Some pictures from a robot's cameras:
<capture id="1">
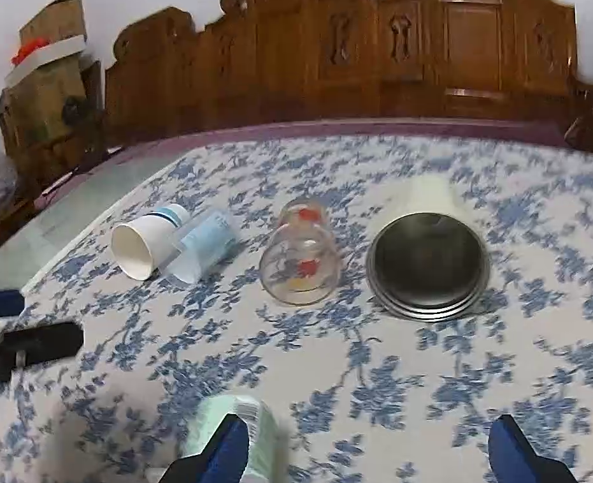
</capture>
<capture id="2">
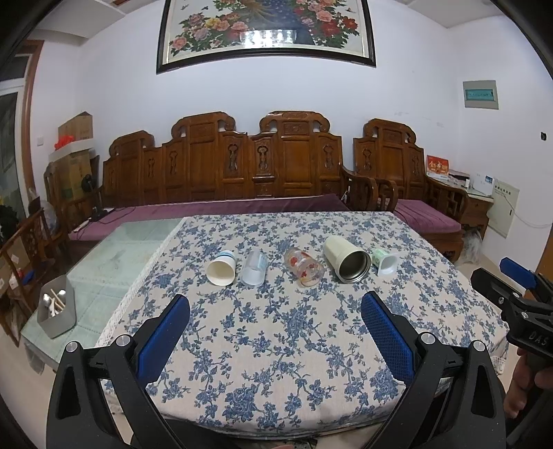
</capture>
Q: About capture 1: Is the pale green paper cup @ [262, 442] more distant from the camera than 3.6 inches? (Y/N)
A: Y
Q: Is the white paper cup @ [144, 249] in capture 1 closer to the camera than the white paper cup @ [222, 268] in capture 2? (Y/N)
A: Y
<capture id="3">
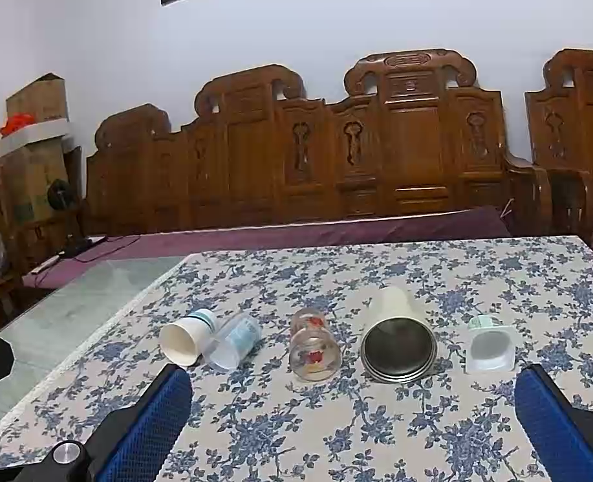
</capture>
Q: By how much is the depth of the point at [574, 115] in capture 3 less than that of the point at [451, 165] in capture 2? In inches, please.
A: 9.0
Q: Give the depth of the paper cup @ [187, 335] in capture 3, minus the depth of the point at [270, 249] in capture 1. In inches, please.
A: 8.7
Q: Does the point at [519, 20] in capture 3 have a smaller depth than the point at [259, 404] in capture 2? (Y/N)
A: N
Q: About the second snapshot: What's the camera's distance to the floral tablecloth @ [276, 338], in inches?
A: 14.0
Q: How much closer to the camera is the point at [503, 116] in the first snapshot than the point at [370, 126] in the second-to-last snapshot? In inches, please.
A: 11.0
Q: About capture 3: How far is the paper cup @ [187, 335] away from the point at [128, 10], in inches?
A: 77.3
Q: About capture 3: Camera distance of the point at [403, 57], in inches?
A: 55.5
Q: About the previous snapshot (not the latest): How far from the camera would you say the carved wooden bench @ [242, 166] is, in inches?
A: 58.4
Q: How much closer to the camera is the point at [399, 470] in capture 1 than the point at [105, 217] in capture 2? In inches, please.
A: 43.3
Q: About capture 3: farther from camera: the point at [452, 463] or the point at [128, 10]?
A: point at [128, 10]
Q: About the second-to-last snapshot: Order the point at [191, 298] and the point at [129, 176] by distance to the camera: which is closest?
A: point at [191, 298]
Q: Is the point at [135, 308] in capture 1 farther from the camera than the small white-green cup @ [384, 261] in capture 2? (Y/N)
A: N
